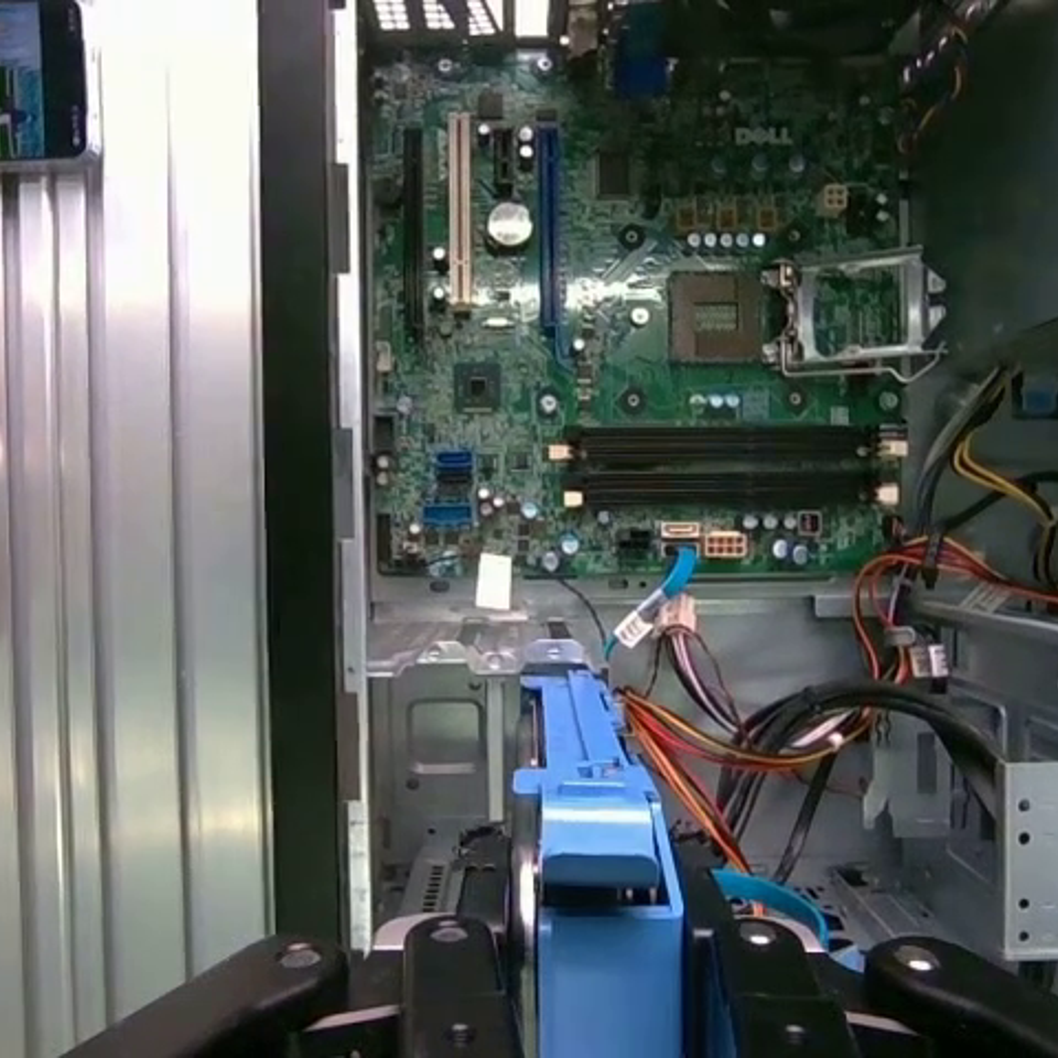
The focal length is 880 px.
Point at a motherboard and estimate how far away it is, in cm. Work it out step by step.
Pixel: (589, 402)
Endpoints: (637, 93), (637, 571)
Size in the image = 571 - 93 = 478 px
Real size ≈ 21.9 cm
Distance = focal length * real size / size in the image = 880 * 21.9 / 478 = 40.3 cm
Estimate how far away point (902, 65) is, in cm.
39.5
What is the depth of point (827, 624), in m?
0.413
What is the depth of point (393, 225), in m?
0.397
